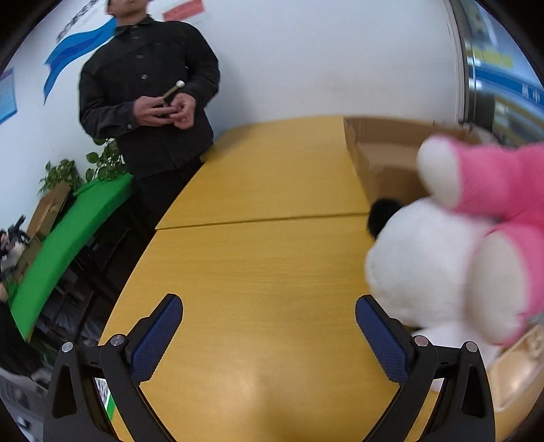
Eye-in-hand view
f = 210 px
### What is the depth value of point 191,271, in cm? A rough figure will do.
Estimated at 29 cm.

### What is the depth value of point 352,395, in cm? A rough figure will do.
I'd say 14 cm.

### Need depth of point 208,201 from the camera. Use cm. A rough figure will do.
About 43 cm from the camera.

### Depth of point 176,202 from the viewer, in cm? A rough figure will do.
About 47 cm.

### Estimate the distance that separates point 160,266 and point 191,271. Use cm. A rough figure will do.
It's about 7 cm.

### Point 344,169 is it farther from camera than point 160,266?
yes

### Please estimate how far point 176,202 lies from point 250,101. Use cm. A rough figure will do.
That's roughly 71 cm.

### In this picture, how far from the camera is point 250,101, in cm? A rough figure will do.
Around 87 cm.

